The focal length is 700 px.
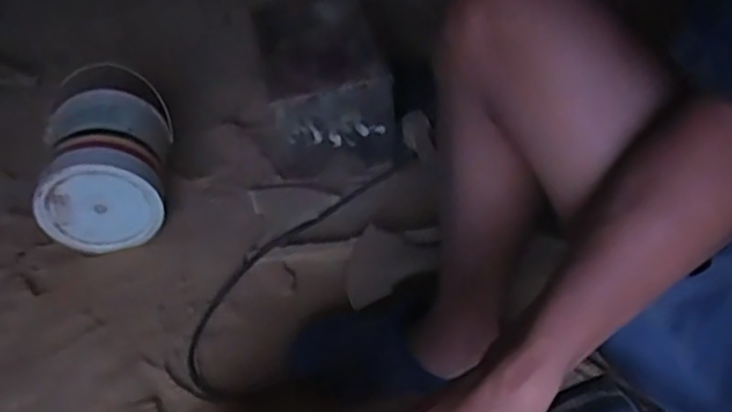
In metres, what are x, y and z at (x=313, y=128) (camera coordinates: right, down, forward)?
(-0.083, -0.123, 1.104)

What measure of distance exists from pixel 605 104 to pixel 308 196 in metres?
0.707

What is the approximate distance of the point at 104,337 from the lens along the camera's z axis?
936 millimetres

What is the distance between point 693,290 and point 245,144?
3.030ft

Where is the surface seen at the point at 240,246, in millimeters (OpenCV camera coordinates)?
(-191, 61, 1059)

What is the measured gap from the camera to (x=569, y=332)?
40.2cm

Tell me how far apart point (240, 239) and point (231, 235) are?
1.6 cm

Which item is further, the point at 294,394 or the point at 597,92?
the point at 294,394

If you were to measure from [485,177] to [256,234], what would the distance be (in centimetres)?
56.8

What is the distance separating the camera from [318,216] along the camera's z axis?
1.094m

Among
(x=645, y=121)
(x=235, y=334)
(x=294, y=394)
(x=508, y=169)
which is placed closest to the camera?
(x=645, y=121)

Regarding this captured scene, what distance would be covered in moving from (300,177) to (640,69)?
750 mm

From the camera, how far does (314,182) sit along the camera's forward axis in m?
1.171

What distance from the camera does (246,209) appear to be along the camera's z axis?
1119 mm

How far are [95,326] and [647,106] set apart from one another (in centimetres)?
77.5

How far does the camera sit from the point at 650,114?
0.474 meters

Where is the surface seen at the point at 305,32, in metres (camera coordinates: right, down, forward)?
(-0.106, -0.306, 1.227)

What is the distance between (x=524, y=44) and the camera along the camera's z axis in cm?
47.5

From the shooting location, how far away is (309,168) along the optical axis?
1160 millimetres

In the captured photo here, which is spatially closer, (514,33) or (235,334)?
(514,33)

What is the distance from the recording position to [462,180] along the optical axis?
59.4 cm

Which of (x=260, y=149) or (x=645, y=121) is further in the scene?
(x=260, y=149)

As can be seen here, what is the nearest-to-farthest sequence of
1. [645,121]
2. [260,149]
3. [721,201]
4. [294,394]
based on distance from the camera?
[721,201] → [645,121] → [294,394] → [260,149]
